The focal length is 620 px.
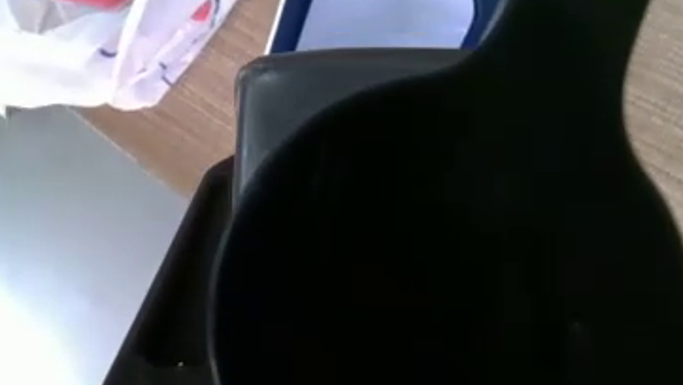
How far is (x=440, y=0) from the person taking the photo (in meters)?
0.26

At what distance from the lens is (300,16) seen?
0.29 m

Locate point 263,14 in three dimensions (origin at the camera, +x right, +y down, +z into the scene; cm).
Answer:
(-4.1, -9.2, 31.6)

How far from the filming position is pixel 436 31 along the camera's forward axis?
26.1 centimetres

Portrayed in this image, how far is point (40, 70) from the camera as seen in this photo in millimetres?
264

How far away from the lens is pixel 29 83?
261 mm

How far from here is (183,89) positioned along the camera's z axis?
342 millimetres

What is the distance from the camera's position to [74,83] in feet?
0.88

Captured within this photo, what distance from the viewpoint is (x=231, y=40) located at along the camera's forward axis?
1.070 ft

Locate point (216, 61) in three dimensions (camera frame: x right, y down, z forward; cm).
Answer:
(-6.8, -7.1, 33.0)

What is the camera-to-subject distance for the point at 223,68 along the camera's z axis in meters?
0.33
